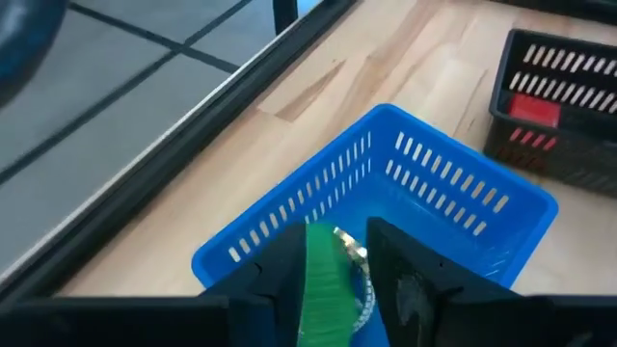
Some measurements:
tool tip to the blue basket at (453, 208) along axis = 8.6 cm.
side shift to align with the blue basket at (453, 208) = 8.2 cm to the right.
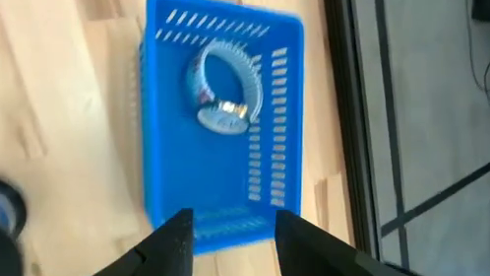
tool tip to the blue basket at (195, 176) along axis = 13.9 cm.
side shift to align with the blue basket at (195, 176) = 1.9 cm to the left.
